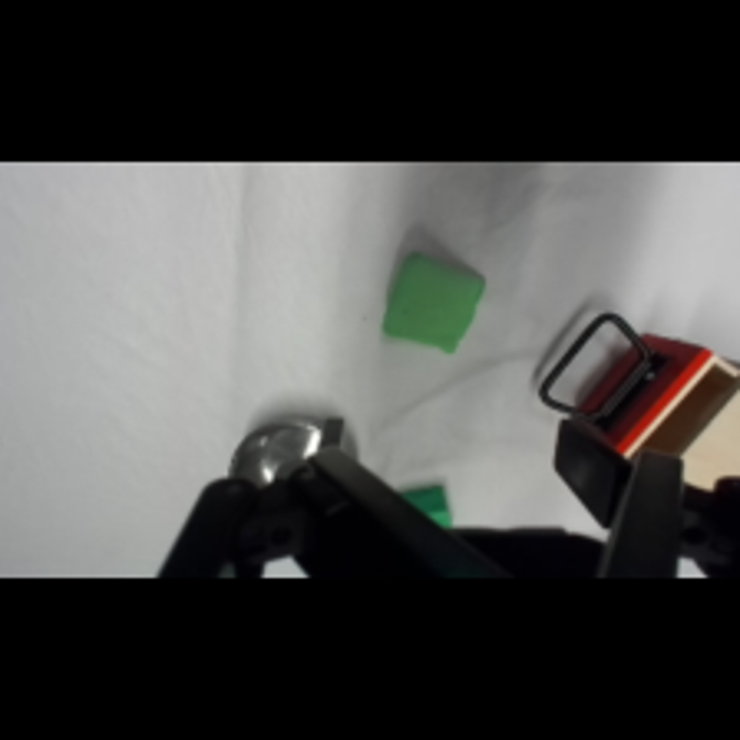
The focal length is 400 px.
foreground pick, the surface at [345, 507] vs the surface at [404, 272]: the surface at [345, 507]
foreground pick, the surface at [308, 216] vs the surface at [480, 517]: the surface at [308, 216]
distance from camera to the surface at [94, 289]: 17 inches
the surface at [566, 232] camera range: 16 inches
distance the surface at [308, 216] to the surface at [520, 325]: 10 inches
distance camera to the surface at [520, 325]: 17 inches
